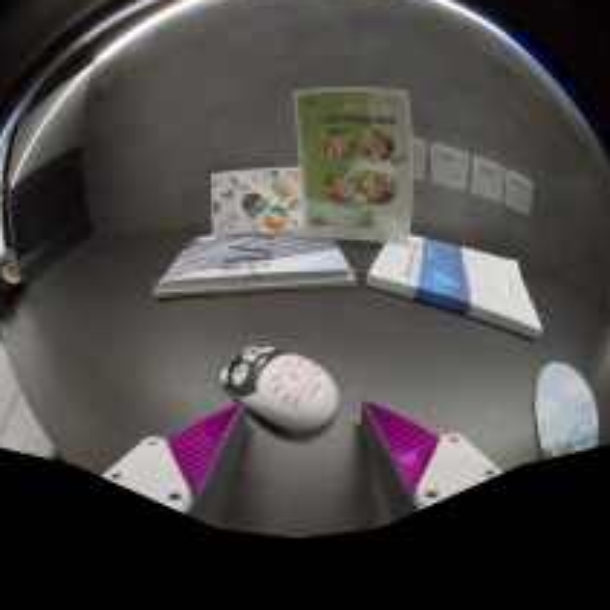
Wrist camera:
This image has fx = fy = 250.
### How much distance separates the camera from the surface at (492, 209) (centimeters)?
43.2 centimeters, roughly.

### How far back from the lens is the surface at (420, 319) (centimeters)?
Somewhere near 30.5 centimeters.

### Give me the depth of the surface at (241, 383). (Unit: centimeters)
It's about 19.5 centimeters away.

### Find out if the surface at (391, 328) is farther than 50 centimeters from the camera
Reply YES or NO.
NO

